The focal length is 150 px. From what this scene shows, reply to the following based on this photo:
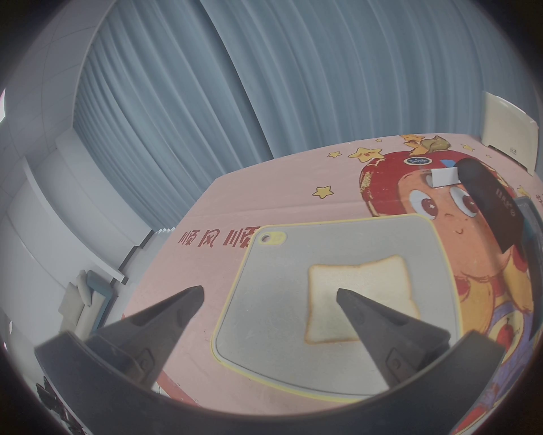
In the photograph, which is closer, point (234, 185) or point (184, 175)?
point (234, 185)

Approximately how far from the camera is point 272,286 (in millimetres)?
165

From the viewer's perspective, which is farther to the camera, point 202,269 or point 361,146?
point 361,146

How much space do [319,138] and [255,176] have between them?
2.106 feet

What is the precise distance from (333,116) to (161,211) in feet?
7.795

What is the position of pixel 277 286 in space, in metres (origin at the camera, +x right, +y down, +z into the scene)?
(0.008, 0.081, 0.162)

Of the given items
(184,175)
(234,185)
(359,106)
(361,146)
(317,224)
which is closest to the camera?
(317,224)

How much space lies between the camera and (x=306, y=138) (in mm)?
824

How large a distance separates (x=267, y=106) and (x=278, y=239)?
0.853m

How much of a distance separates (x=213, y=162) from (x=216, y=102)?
1.629 ft

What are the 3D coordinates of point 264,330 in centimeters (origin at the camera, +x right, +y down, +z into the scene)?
(-0.7, 11.8, 12.9)

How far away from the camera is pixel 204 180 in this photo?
1.323m

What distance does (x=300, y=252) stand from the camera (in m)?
0.184

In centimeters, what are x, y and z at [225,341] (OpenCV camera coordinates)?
(-5.1, 14.0, 13.1)

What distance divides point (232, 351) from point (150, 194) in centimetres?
229.7

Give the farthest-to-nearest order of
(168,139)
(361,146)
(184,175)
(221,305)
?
(184,175) > (168,139) > (361,146) > (221,305)

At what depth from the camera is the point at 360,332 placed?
64 millimetres

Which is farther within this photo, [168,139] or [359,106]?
[168,139]

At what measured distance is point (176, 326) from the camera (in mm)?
62

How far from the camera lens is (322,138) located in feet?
2.670

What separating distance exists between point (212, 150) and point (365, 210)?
1.157m

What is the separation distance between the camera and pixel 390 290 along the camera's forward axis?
10.1cm

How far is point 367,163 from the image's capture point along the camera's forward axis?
268 mm
